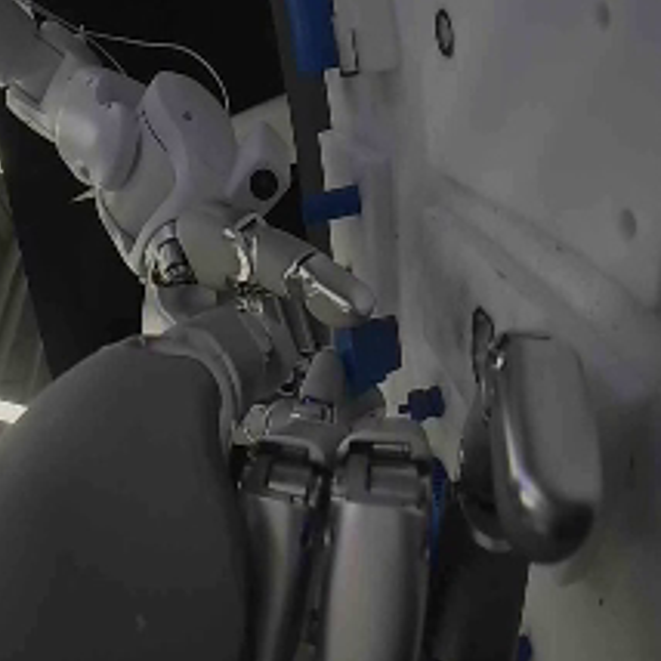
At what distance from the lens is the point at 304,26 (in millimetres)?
235

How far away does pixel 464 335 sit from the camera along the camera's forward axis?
0.521 ft

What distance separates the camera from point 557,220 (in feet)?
0.32

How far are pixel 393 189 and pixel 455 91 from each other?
0.345 feet

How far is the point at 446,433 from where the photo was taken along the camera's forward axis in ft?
0.69

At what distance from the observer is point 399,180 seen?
22.5 cm

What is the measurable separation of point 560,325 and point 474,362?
0.05 meters

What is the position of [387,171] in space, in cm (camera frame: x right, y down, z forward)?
(3.4, -7.0, 23.5)

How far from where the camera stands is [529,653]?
0.13m

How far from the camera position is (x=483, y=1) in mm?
102

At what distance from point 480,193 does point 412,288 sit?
10.6 centimetres

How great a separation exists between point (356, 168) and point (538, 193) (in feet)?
0.55

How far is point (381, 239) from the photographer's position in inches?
9.76

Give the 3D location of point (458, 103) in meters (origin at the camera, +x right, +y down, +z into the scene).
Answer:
(0.044, -0.058, 0.132)

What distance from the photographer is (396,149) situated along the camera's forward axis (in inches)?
8.64

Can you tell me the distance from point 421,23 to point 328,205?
12.4 cm

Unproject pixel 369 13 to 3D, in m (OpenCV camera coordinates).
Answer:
(0.024, -0.115, 0.180)
